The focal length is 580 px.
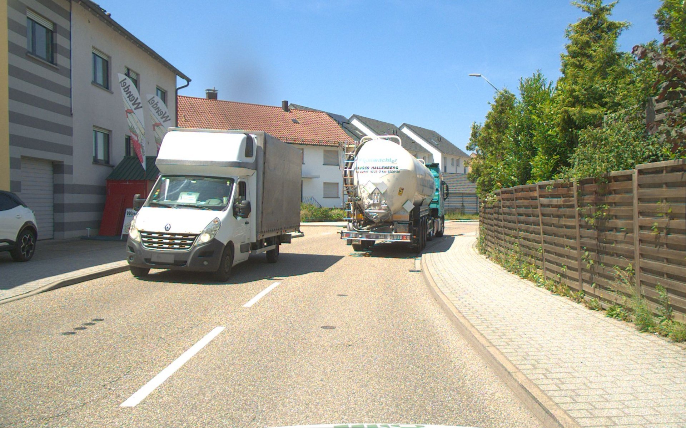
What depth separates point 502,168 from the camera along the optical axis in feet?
54.8

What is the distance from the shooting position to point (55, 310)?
823 centimetres

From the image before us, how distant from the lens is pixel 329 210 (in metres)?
47.0

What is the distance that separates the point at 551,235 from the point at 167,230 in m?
7.34

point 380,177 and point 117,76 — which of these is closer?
point 380,177

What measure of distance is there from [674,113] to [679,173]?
619mm

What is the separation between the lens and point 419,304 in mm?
9709

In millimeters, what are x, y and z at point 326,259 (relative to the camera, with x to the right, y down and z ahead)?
(-688, 1419, 17437)

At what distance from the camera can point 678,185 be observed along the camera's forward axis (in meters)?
6.25

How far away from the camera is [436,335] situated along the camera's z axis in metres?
7.22

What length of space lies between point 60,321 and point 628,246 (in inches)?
290

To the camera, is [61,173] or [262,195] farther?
[61,173]

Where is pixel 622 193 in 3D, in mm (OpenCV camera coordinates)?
(3558, -206, 7491)

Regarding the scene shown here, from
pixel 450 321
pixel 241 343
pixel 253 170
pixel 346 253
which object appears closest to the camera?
pixel 241 343

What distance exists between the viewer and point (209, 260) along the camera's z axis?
1141 centimetres

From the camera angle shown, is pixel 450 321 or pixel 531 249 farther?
pixel 531 249

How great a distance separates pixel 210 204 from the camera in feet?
40.9

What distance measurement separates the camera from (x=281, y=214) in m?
15.4

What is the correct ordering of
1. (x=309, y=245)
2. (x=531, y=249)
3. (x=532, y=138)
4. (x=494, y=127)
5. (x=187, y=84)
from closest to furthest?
(x=531, y=249) → (x=532, y=138) → (x=494, y=127) → (x=309, y=245) → (x=187, y=84)

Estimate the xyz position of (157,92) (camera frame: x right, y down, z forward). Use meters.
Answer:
(-9.33, -5.50, 28.08)

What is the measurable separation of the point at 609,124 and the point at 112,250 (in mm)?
13249

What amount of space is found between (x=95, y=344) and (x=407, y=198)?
13.7 metres

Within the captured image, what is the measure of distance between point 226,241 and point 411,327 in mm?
5245
